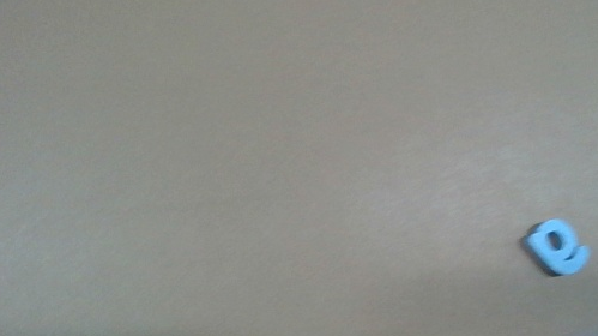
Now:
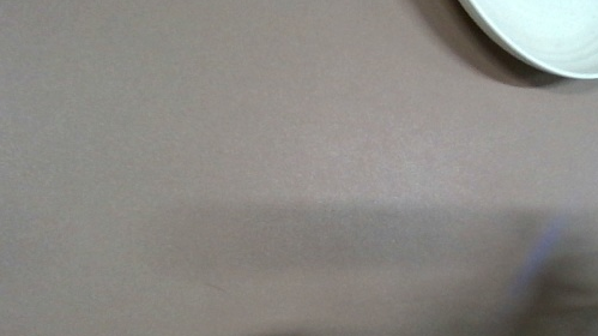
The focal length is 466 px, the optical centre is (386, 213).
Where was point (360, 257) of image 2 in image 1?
[116, 168]
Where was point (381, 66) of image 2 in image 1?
out of view
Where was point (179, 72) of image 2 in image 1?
out of view
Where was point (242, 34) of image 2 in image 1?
out of view
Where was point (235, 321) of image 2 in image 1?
out of view
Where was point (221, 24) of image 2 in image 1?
out of view
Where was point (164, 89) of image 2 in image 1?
out of view
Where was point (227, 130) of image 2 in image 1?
out of view
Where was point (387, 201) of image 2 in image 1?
[145, 110]
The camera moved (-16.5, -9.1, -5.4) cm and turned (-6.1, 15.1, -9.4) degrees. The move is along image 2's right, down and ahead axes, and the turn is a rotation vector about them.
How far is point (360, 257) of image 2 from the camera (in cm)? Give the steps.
Same point in image 1: (116, 168)
Lens distortion: small
With the camera's turn undone = (116, 168) rotated by (6.1, -15.1, 9.4) degrees = (-73, 34)
Parallax in x = -73 - 360 = -433 px
Pixels from centre = -73 - 386 = -459 px
Depth = (focal length * move right - pixels from centre * move ahead) / parallax = (466 * (-16.5) - (-459) * (-5.4)) / (-433) = (-7689 - 2478.6) / (-433) = -10167.6 / (-433) = 23.5 cm
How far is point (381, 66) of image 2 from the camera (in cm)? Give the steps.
Same point in image 1: out of view, so can't triangulate
Estimated depth ~ 23.6 cm
